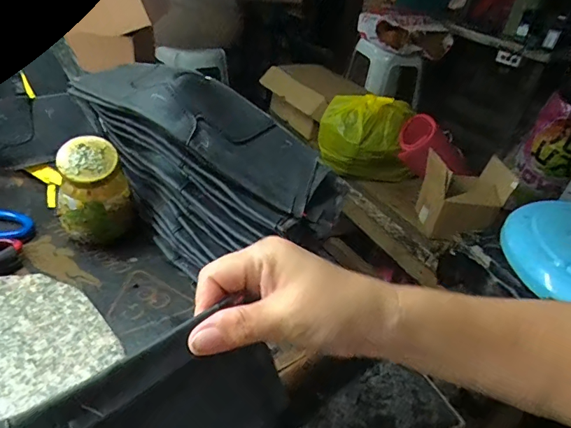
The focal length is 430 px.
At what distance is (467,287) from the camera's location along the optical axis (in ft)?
2.207

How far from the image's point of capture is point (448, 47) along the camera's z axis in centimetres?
220.3

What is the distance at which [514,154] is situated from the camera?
215.7cm

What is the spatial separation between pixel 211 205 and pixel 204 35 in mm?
1595

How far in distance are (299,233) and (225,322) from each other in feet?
0.572

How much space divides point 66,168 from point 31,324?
0.145 m

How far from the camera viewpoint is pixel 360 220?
3.779ft

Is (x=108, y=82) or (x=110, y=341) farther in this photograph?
(x=108, y=82)

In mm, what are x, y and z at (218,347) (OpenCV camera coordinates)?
(-35, 70, 228)

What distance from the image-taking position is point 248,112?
420 mm

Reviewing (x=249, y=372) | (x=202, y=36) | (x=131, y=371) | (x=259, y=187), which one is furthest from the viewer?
(x=202, y=36)

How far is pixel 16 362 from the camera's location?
1.036 feet

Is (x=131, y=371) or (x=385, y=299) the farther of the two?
(x=385, y=299)

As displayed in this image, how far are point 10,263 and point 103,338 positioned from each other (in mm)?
150

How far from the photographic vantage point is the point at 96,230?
43.3 centimetres

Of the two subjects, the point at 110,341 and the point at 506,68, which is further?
the point at 506,68

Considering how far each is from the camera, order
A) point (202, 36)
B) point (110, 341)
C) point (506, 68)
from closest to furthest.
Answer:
point (110, 341)
point (202, 36)
point (506, 68)

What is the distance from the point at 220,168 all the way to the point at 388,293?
19.4 cm

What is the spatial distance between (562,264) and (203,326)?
54.6cm

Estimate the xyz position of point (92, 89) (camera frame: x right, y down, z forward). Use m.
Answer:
(-0.204, -0.131, 0.456)

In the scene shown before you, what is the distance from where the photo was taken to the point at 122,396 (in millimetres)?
213

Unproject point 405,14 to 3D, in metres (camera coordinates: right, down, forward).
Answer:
(0.554, -0.921, 1.995)

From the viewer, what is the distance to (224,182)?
1.275ft
